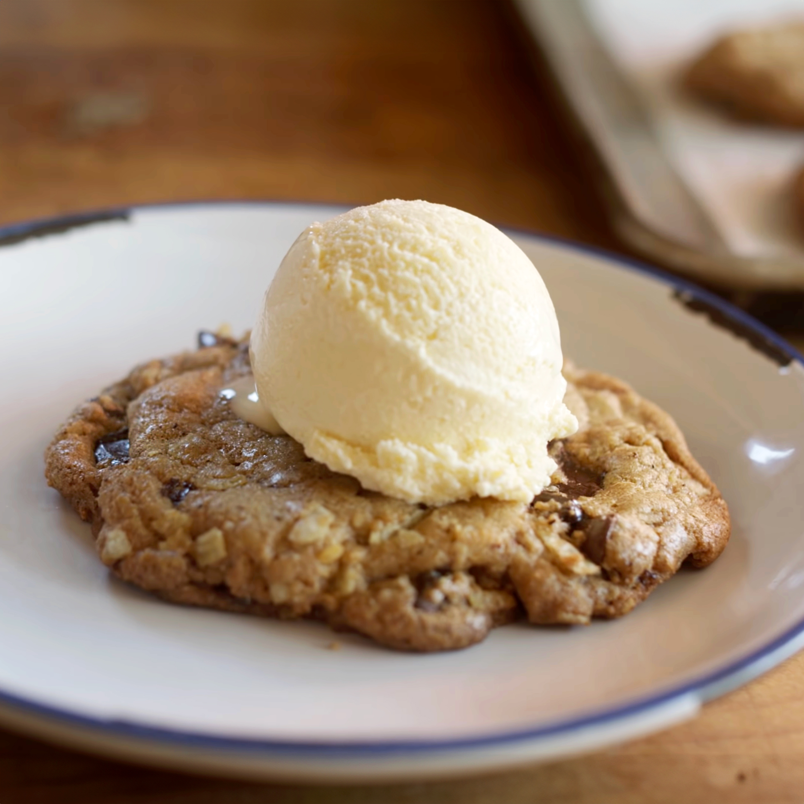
If you measured straight from pixel <467, 494> to pixel <67, 458> with a ruler, what would you get?
[1] 6 inches
[2] 4 inches
[3] 3 inches
[4] 2 inches

3

Please estimate how far pixel <30, 259> lies from pixel <595, 540>.
[1] 12 inches
[2] 6 inches

2

I want to know how far the scoop of vanilla ice cream is from the camera.
[1] 10 inches
[2] 14 inches
[3] 19 inches

1

How much farther from the viewer is pixel <30, 259> than pixel <467, 494>?
[1] 1 inch
[2] 3 inches
[3] 2 inches

2

